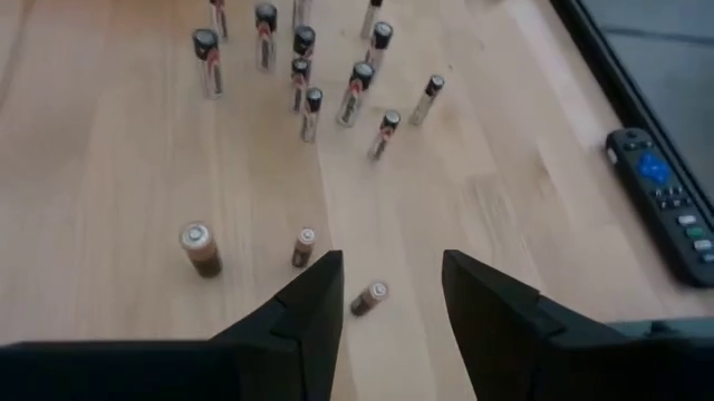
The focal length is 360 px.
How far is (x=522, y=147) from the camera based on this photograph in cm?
29.8

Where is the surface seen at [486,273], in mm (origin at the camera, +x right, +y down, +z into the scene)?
(31, 17, 88)

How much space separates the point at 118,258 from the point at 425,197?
18.8 cm

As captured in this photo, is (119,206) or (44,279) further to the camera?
(119,206)

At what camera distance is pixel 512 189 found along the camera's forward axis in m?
0.28

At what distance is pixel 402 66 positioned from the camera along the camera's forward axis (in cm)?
31.0

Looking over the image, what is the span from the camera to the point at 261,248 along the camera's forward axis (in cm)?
21.2

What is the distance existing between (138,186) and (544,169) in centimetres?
29.2

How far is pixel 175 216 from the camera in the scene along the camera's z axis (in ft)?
0.68

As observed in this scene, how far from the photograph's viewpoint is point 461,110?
30.1 cm

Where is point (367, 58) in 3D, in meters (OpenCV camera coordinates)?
(0.006, -0.108, 0.270)

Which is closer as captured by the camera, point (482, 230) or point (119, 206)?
point (119, 206)

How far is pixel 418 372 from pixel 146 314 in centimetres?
14.7

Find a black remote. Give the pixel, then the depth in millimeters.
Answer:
[668,201], 279 millimeters

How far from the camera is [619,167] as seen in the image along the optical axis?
0.995ft

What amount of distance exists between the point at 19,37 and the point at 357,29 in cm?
24.1

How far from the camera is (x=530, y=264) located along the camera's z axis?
0.25 m

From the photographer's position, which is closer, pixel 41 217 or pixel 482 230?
pixel 41 217
